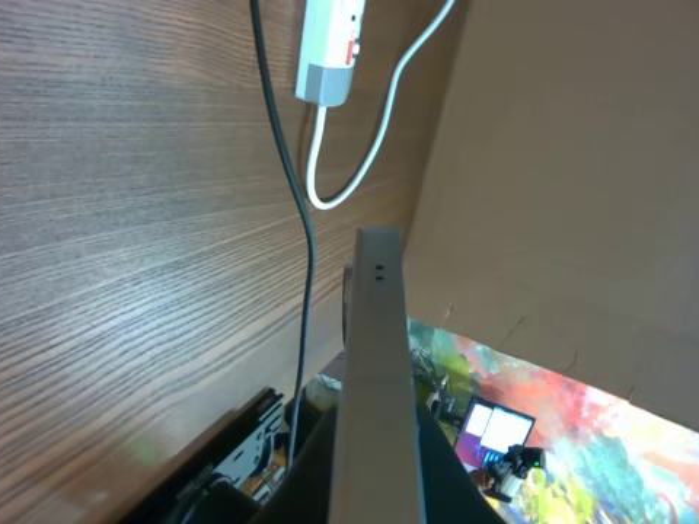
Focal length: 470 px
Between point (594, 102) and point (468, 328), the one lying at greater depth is point (468, 328).
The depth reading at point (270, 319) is 499 millimeters.
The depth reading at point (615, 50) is 611 millimeters.
